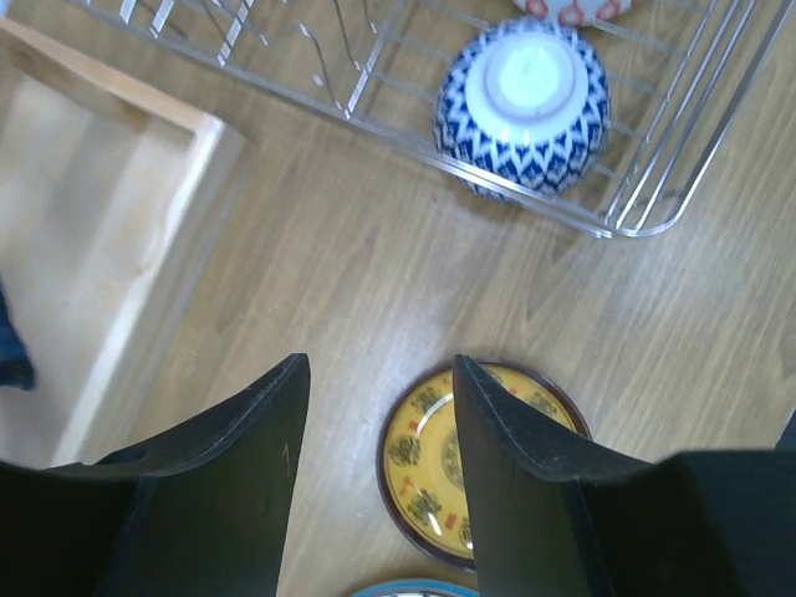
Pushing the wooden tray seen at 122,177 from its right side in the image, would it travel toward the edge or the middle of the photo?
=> the edge
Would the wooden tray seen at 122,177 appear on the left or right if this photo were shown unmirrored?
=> left
